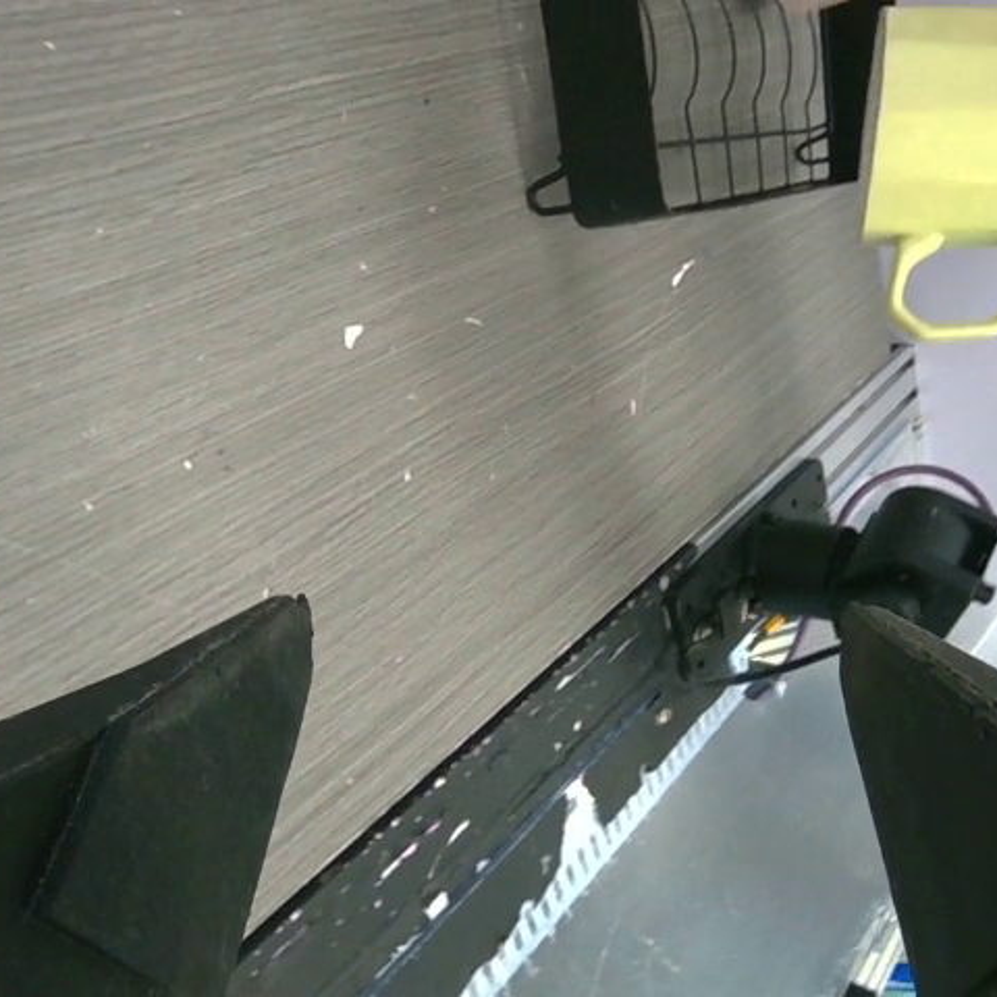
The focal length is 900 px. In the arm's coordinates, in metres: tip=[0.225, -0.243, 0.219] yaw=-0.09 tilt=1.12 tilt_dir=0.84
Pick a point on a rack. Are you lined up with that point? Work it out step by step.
Rack: at (707, 88)
Where the gripper would land if lowered straight down: (73, 535)
Error right in the picture ≈ 0.327 m
Error up in the picture ≈ 0.226 m
Picture right, in the arm's axes = (cos(yaw), sin(yaw)) = (cos(-0.09), sin(-0.09)) = (0.996, -0.090)
Picture up, in the arm's axes = (-sin(yaw), cos(yaw)) = (0.090, 0.996)
Move = error right × picture right + error up × picture up = 0.327 × (0.996, -0.090) + 0.226 × (0.090, 0.996) = (0.346, 0.196) m
Target = tip + move = (0.225, -0.243) + (0.346, 0.196) = (0.571, -0.047) m
Length of the move = √(0.346² + 0.196²) = 0.398 m
Lined up (within 0.02 m)? 0.398 ≥ 0.02, so no
